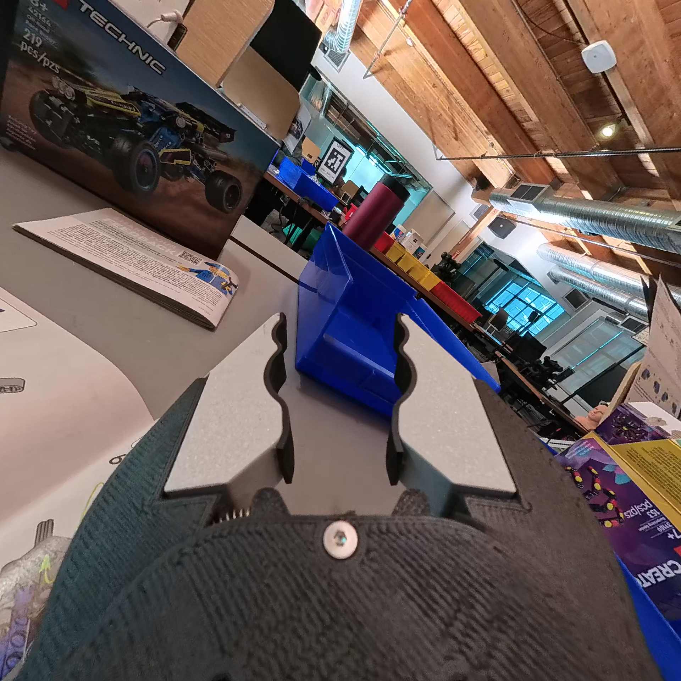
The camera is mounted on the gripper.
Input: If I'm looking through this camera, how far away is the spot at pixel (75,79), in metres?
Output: 0.230 metres
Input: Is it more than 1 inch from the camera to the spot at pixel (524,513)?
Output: Yes
